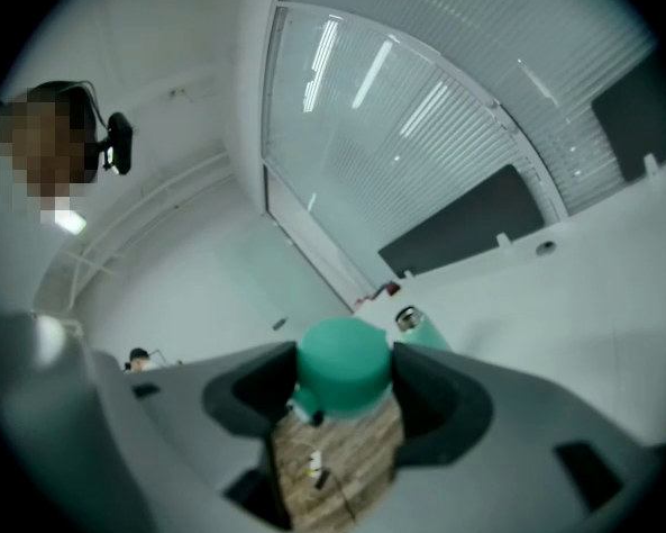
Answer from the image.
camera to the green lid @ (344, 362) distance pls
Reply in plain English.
Its depth is about 7.9 cm.
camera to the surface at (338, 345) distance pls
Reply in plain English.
Its depth is about 8.6 cm.
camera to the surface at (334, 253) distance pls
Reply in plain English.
Its depth is about 274.1 cm.
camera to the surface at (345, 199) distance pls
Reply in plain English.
Its depth is about 101.4 cm.
